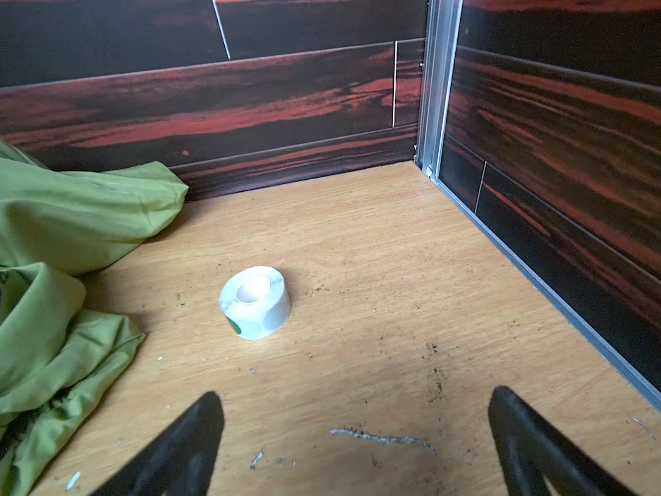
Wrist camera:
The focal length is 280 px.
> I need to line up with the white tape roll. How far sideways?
82 mm left.
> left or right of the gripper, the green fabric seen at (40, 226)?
Left.
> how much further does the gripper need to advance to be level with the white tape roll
127 mm.
